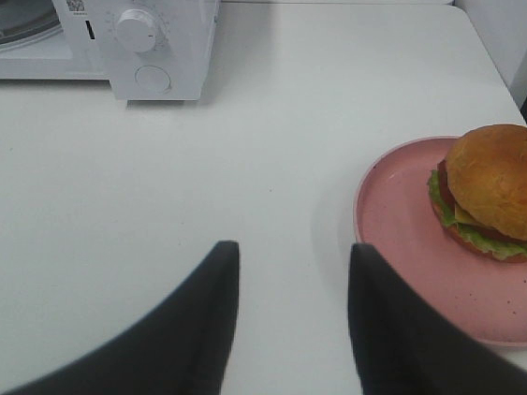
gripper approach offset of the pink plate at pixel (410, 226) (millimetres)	254
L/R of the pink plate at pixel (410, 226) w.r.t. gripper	right
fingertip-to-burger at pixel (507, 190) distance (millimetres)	259
